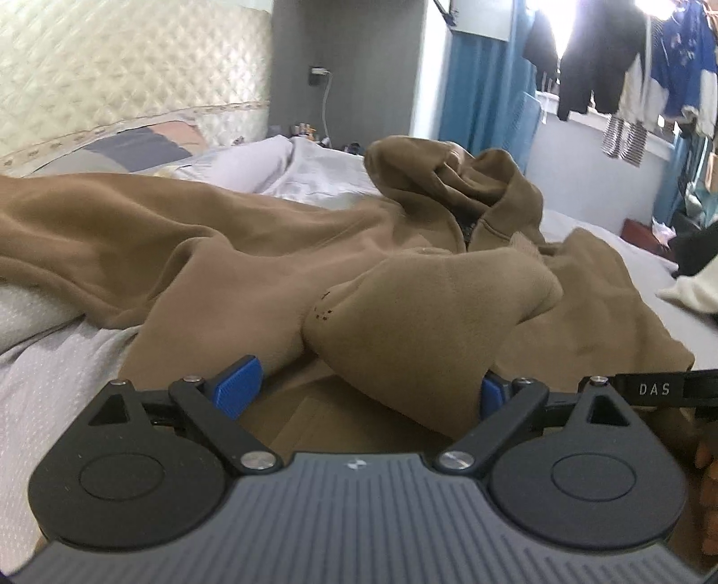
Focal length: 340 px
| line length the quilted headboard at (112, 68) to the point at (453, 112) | 198.7 cm |
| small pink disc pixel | no small pink disc visible |
